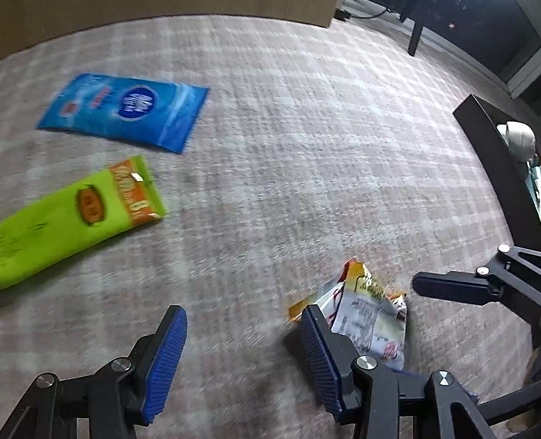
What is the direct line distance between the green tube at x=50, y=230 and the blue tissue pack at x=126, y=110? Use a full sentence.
The distance from the green tube at x=50, y=230 to the blue tissue pack at x=126, y=110 is 97 mm.

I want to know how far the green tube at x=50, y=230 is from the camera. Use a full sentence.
Relative to the camera, the green tube at x=50, y=230 sits at a depth of 110 mm.

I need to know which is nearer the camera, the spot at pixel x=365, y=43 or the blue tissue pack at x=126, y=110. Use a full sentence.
Looking at the spot at pixel x=365, y=43 and the blue tissue pack at x=126, y=110, the camera sits closer to the blue tissue pack at x=126, y=110.

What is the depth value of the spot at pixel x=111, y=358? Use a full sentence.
In this image, the depth of the spot at pixel x=111, y=358 is roughly 105 mm.

